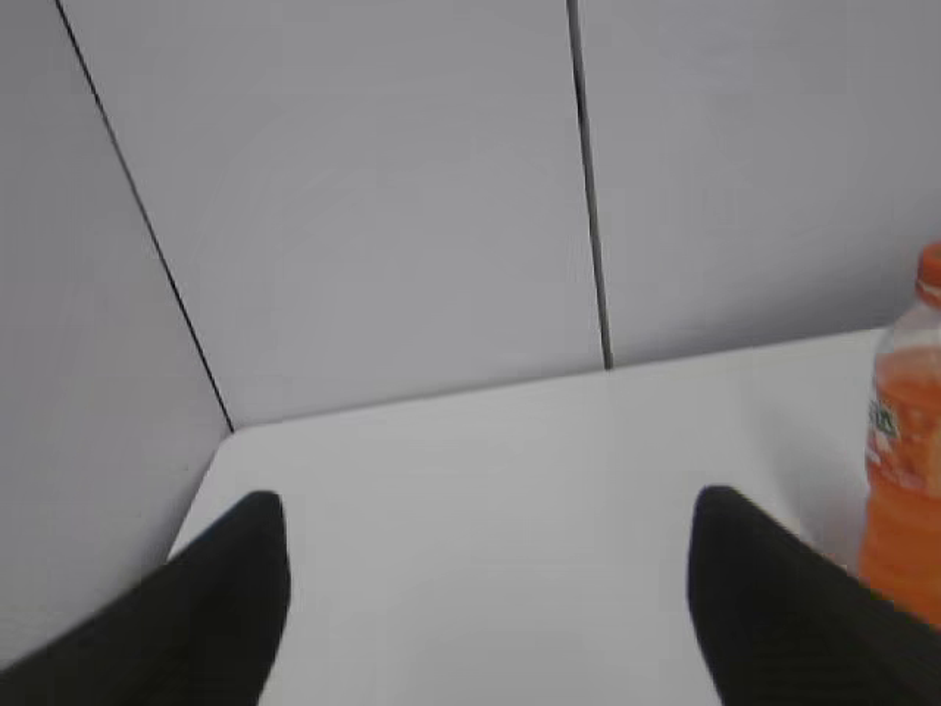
vertically in the picture, does the cap at (929, 264) go down or up to reach the label?
=> Down
Should the label be moved right in order to line up with the stationary gripper?
=> No
Answer down or up: on screen, which way is the bottle from the label?
=> Down
Say right or left: which way should the cap at (929, 264) move to be centred horizontally in this photo?
=> Left
With the gripper camera fixed, should the bottle be shifted right or left to centre it horizontally?
=> Left
